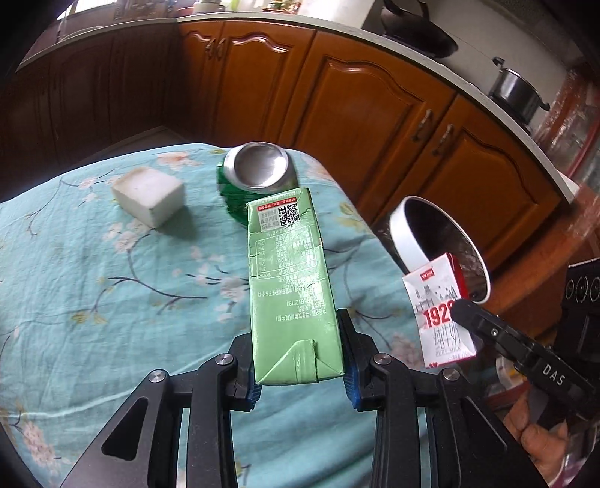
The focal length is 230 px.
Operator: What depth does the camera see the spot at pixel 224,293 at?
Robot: roughly 17.7 centimeters
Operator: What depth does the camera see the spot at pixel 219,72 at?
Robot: roughly 68.8 centimeters
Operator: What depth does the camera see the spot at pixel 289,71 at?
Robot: roughly 57.2 centimeters
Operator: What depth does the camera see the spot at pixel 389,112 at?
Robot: roughly 50.9 centimeters
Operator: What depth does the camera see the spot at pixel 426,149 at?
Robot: roughly 50.9 centimeters
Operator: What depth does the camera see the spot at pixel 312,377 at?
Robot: roughly 7.1 centimeters
